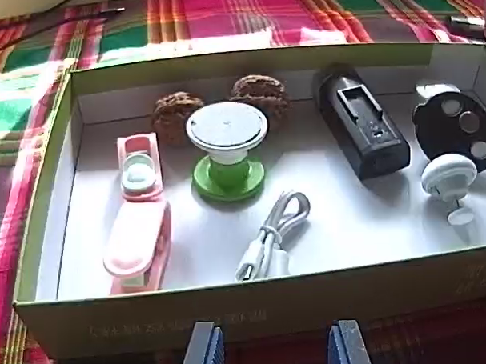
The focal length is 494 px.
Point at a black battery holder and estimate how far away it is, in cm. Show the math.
Pixel: (361, 124)
Endpoints: (336, 140), (382, 109)
Apparent span = sqrt((382 - 336)^2 + (140 - 109)^2) = 55 px
Actual span ≈ 2.7 cm
Depth = focal length * actual span / apparent span = 494 * 2.7 / 55 = 24.3 cm
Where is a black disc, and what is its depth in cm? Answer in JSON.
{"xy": [459, 132], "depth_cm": 22.4}
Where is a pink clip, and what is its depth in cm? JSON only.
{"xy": [139, 240], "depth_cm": 16.8}
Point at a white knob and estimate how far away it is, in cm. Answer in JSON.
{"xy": [449, 180], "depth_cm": 20.5}
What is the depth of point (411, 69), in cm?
26.7
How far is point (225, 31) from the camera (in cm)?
33.2
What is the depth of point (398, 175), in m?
0.231
